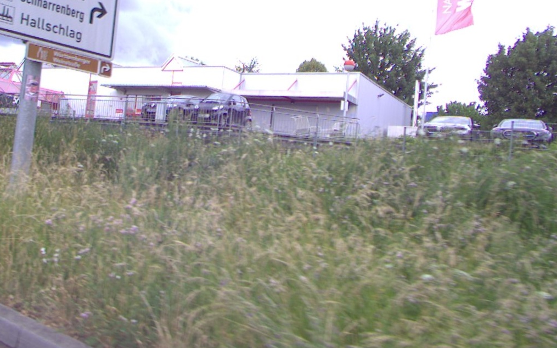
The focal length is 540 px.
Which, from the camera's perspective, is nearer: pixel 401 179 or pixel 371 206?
pixel 371 206

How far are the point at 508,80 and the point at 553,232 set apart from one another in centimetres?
5143

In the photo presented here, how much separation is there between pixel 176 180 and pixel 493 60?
171 feet

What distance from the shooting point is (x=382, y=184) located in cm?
668

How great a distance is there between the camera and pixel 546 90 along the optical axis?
5113 centimetres

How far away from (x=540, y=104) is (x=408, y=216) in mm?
49105

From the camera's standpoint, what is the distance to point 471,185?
616 centimetres

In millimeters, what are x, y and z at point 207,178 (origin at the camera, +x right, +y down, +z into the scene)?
(-1008, 53, 7560)

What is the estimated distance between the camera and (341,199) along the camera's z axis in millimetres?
6402

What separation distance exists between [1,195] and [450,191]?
4505mm

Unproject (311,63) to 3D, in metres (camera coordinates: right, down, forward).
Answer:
(3.66, -12.22, 62.57)

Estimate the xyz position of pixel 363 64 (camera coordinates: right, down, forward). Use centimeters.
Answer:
(902, -1139, 5907)

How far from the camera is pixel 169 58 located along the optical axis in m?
45.9

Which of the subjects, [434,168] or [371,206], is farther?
[434,168]

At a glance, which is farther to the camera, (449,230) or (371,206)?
(371,206)

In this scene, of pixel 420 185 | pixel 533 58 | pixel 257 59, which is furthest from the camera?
pixel 257 59

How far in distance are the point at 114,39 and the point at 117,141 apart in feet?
8.10

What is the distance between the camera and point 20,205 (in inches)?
192

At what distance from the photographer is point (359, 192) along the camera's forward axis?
6.86 meters

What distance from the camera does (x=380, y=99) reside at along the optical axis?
46749mm

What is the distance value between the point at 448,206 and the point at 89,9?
4.85 m

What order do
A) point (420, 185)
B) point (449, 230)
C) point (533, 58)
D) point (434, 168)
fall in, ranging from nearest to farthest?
point (449, 230)
point (420, 185)
point (434, 168)
point (533, 58)

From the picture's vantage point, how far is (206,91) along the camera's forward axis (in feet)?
145
